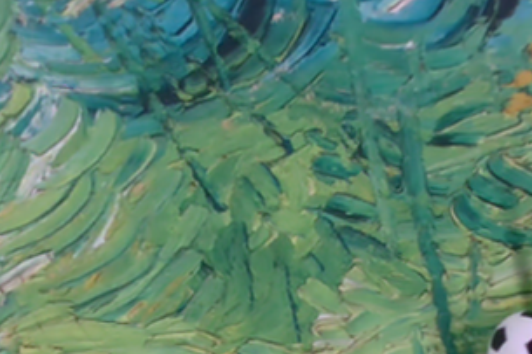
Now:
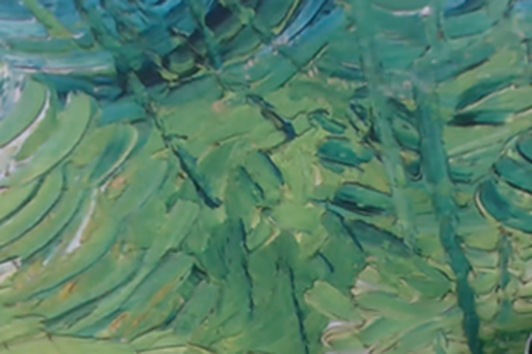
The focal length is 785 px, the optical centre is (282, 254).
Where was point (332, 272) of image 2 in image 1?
[322, 271]
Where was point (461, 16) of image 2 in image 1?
[441, 50]
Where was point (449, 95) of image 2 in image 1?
[428, 118]
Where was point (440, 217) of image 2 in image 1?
[418, 225]
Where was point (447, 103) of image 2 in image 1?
[426, 126]
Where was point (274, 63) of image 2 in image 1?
[276, 87]
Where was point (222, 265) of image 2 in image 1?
[227, 262]
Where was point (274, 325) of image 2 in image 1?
[271, 315]
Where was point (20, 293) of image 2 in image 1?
[52, 282]
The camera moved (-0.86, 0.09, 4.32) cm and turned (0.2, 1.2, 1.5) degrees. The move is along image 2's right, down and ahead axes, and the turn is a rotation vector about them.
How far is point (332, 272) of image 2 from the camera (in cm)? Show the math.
Same point in image 1: (322, 271)
Lens distortion: small
Corrected for the turn = (322, 271) rotated by (-0.2, -1.2, -1.5) degrees = (306, 273)
Disparity in x = 306 − 332 = -26 px
Pixels from centre = 306 − 282 = 24 px
Depth = (focal length × move right − pixels from centre × move ahead) / disparity = (785 × (-0.86) − 24 × 4.32) / (-26) = (-675.1 − 103.68) / (-26) = -778.78 / (-26) = 30.0 cm
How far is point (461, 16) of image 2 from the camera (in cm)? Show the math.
Same point in image 1: (441, 50)
Lens distortion: small
Corrected for the turn = (441, 50) rotated by (-0.2, -1.2, -1.5) degrees = (418, 50)
Disparity in x = 418 − 461 = -43 px
Pixels from centre = 418 − 282 = 136 px
Depth = (focal length × move right − pixels from centre × move ahead) / disparity = (785 × (-0.86) − 136 × 4.32) / (-43) = (-675.1 − 587.52) / (-43) = -1262.62 / (-43) = 29.4 cm
